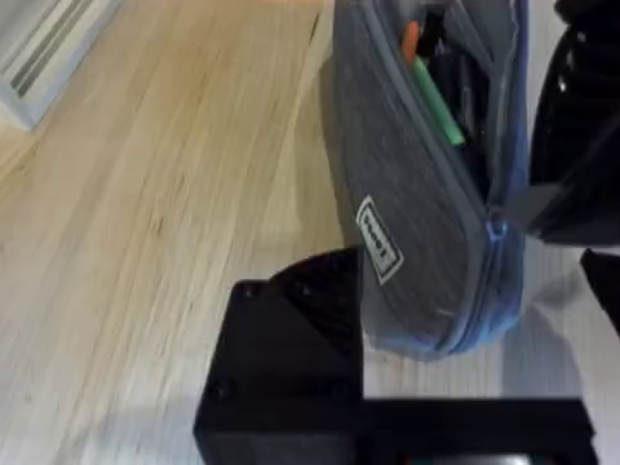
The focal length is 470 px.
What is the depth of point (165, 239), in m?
0.266
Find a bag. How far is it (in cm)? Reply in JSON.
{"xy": [443, 243], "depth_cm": 20.7}
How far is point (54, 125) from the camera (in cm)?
28.5
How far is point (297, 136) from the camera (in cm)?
30.3
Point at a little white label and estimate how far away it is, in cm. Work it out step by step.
Position in the image: (384, 251)
Opposite edges: (364, 200), (393, 274)
Apparent span = √((393 − 364)² + (274 − 200)²) = 79 px
Physical span ≈ 3.7 cm
Distance from the camera = focal length × physical span ÷ apparent span = 470 × 3.7 ÷ 79 = 22.0 cm
